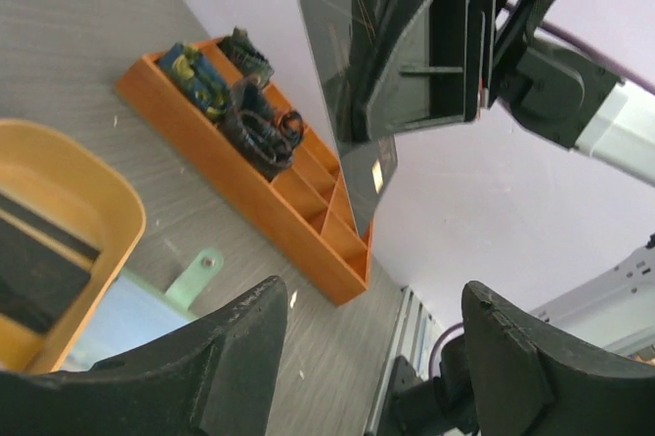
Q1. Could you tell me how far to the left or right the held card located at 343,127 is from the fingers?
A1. left: 0.4 inches

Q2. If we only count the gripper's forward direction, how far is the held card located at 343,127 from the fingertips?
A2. 1.6 inches

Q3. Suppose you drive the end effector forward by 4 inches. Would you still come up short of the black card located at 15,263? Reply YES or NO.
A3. NO

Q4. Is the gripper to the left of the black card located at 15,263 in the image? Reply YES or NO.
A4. NO

